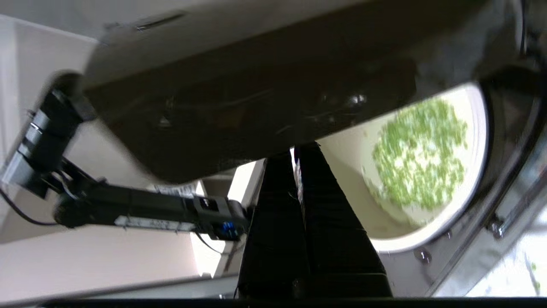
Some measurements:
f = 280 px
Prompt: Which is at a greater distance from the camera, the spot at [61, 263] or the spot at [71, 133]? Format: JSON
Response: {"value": "spot at [61, 263]"}

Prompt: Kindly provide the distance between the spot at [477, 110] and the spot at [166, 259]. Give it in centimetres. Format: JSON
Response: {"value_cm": 131.4}

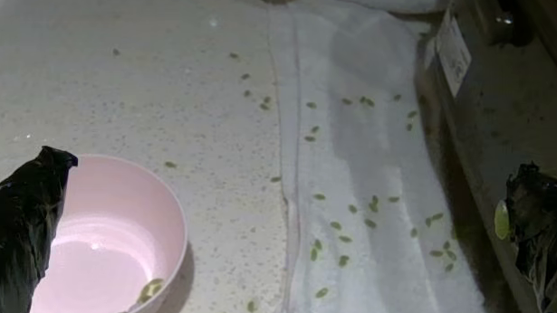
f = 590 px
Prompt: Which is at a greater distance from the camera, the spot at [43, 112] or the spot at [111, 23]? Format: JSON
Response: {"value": "spot at [111, 23]"}

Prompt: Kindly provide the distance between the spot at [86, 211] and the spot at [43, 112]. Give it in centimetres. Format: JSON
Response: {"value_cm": 11.5}

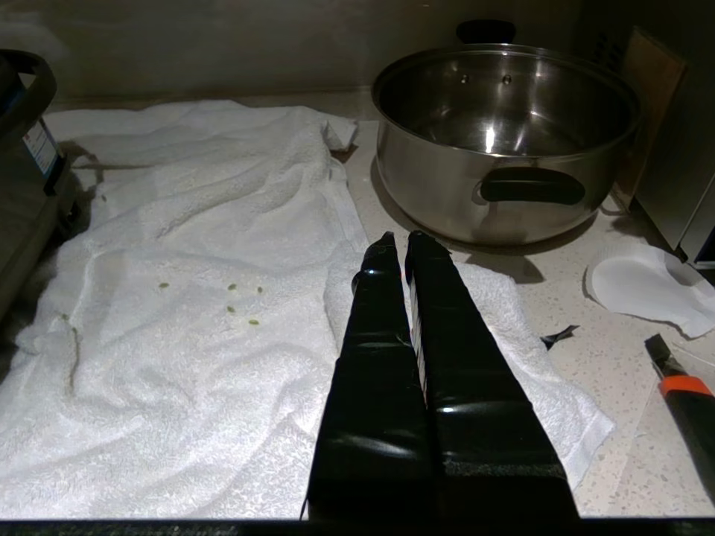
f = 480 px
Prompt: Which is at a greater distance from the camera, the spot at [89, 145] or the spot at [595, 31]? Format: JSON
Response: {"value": "spot at [89, 145]"}

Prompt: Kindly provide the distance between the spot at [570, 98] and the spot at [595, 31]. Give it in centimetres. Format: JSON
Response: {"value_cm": 9.6}

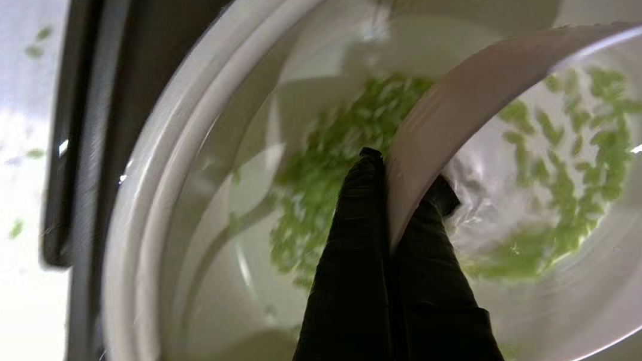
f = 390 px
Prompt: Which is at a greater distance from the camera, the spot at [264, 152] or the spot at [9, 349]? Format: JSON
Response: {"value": "spot at [9, 349]"}

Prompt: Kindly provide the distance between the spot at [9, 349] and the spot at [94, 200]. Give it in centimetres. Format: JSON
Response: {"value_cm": 12.5}

